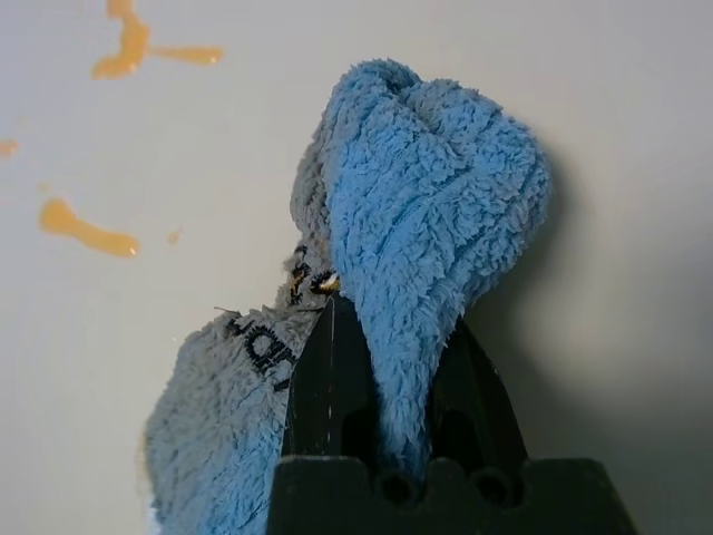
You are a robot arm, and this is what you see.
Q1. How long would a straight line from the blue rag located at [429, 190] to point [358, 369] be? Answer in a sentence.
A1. My estimate is 0.038 m.

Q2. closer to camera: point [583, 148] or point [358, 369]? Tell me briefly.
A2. Looks like point [358, 369].

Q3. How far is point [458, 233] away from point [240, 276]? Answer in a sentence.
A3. It comes to 0.097 m.

